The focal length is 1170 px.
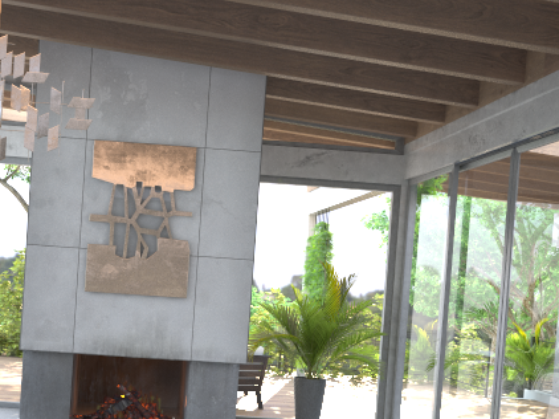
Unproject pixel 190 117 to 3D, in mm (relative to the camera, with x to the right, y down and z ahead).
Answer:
(-804, -817, 10602)

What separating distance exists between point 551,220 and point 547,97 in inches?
34.7

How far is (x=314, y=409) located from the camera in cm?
1165

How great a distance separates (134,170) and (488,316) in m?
3.32

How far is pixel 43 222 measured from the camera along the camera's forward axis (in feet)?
34.1

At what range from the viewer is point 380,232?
13.0 metres

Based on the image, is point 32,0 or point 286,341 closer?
point 32,0

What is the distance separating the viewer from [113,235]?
10.4 meters

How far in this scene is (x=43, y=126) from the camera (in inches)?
196

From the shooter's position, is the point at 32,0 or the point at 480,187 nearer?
the point at 32,0

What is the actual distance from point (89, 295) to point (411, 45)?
11.8ft

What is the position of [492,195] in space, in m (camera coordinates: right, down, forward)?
(1.80, -0.11, 10.23)

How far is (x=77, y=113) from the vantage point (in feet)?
16.4

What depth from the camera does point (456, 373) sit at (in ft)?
35.4

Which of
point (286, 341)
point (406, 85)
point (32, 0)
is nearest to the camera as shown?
point (32, 0)

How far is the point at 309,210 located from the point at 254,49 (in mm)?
3129

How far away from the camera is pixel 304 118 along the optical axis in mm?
12338

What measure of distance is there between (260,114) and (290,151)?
2.17 m

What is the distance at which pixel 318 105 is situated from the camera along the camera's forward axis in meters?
11.4

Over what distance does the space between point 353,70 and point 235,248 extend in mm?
1863

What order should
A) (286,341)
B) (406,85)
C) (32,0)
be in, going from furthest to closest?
(286,341), (406,85), (32,0)

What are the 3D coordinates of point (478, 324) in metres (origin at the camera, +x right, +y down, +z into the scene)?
(1.72, 0.99, 10.25)
